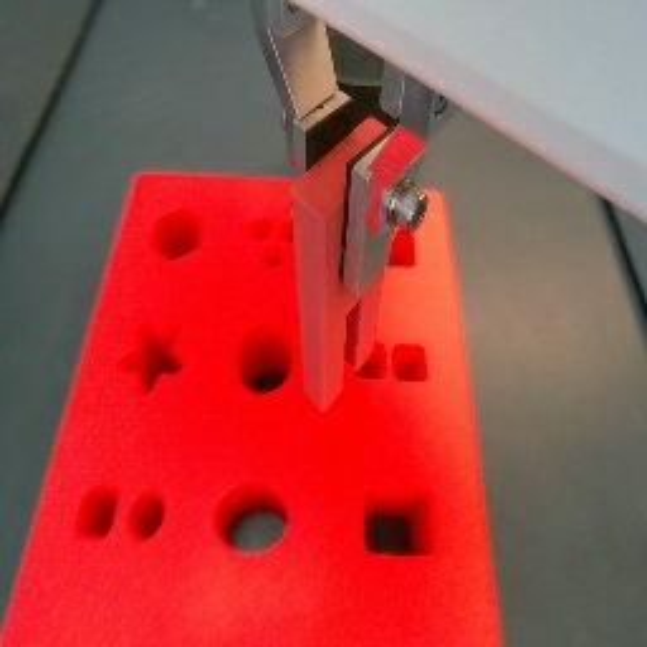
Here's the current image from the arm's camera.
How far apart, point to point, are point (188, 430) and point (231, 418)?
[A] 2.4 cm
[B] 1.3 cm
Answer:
[A]
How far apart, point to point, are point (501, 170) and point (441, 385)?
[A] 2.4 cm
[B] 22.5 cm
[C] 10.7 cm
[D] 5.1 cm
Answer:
[B]
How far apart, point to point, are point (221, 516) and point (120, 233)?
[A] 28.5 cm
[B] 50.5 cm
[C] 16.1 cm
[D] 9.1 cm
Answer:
[C]
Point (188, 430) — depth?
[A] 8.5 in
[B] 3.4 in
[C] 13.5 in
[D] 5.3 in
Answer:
[A]
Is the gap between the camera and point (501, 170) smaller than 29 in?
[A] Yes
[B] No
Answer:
[A]
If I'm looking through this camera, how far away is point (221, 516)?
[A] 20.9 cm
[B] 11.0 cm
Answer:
[A]
